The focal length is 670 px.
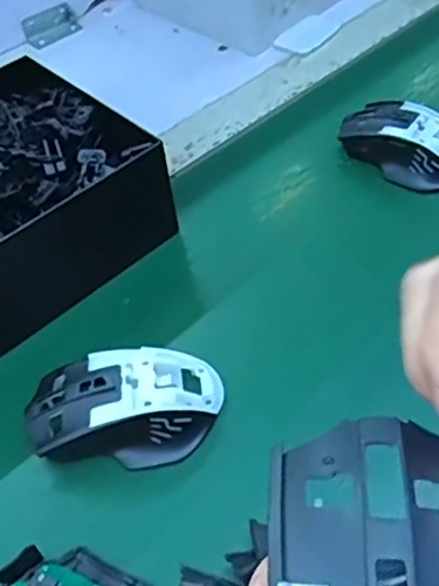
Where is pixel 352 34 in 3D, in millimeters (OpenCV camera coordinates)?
(137, -266, 676)

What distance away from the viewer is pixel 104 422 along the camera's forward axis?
382mm

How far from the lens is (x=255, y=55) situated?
2.213ft

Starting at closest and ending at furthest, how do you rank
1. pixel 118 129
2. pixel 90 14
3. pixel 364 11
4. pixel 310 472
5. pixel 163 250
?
1. pixel 310 472
2. pixel 118 129
3. pixel 163 250
4. pixel 364 11
5. pixel 90 14

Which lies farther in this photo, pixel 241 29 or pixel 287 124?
pixel 287 124

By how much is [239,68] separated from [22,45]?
0.24m

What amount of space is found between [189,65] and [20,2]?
0.20 metres

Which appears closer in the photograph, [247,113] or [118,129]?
[118,129]

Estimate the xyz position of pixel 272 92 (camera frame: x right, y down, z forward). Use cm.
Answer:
(5.0, -19.2, 63.3)

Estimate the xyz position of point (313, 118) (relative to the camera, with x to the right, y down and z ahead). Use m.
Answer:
(0.147, -0.273, 1.037)

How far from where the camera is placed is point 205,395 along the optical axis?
41.0 cm

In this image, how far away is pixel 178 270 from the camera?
520mm

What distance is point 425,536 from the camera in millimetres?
167

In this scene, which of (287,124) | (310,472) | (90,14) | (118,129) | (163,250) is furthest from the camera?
(287,124)

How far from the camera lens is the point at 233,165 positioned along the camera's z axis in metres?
1.07

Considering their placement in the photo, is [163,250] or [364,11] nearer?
[163,250]

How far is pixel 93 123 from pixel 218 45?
0.28 m

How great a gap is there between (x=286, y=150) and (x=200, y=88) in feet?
1.38

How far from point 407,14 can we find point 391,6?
0.02 meters

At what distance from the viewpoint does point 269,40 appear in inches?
26.23

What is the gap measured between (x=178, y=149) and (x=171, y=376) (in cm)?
24.8

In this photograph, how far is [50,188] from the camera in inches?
17.00

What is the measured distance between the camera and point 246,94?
62.9 cm
